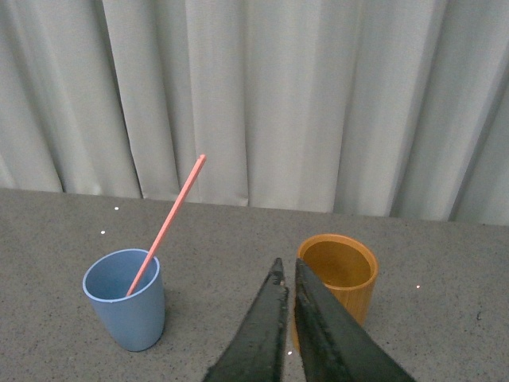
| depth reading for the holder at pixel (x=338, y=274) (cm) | 37.4 |
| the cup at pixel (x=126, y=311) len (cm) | 11.9 |
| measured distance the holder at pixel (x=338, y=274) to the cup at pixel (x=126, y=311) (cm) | 23.8 |
